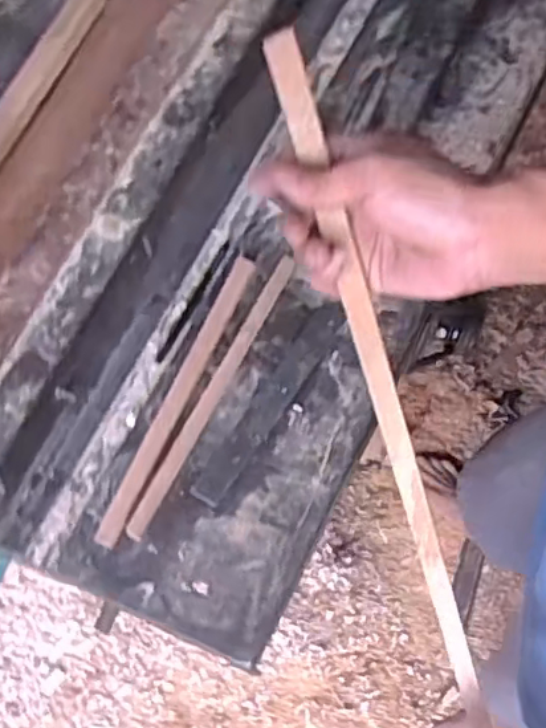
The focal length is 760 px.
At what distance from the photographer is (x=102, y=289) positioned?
0.691 meters

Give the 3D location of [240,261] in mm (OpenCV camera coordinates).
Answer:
(-27, -81, 745)

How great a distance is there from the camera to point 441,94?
0.832 metres

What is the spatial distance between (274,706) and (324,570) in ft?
0.799

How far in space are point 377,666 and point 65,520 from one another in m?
0.733

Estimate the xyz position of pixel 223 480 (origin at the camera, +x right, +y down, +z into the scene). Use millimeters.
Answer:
(-43, 105, 661)

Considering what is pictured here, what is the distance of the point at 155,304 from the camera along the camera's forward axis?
0.740 m

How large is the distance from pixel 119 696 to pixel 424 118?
0.951 metres

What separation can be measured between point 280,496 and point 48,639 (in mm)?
780

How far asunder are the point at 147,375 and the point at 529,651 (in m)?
0.411

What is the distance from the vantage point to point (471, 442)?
4.528 ft

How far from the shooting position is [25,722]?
1191mm

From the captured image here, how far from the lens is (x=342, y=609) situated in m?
1.210

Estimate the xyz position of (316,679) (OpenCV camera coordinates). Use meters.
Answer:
(0.070, 0.522, 1.179)

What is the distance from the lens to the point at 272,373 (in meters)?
0.706

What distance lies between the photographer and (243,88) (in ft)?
2.674

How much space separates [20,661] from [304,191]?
1.069m

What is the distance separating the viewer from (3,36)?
89.9 centimetres
